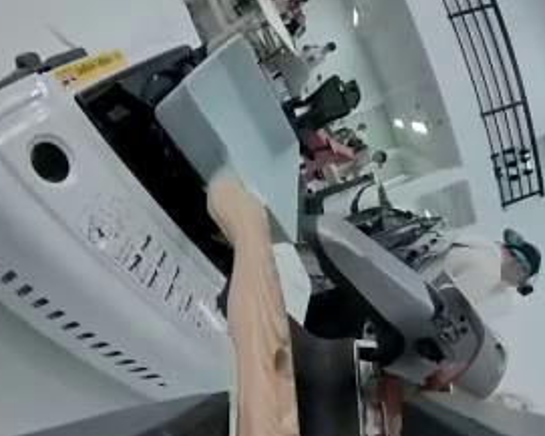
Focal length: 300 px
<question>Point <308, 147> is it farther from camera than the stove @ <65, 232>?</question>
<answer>Yep.</answer>
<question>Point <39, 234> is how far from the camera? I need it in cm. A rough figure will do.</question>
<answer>14 cm.</answer>
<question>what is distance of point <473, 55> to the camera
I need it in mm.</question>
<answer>3485 mm.</answer>
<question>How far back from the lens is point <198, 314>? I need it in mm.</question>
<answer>212 mm.</answer>
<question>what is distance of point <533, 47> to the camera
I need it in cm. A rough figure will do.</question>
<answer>310 cm.</answer>
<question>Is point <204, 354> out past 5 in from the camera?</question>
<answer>Yep.</answer>
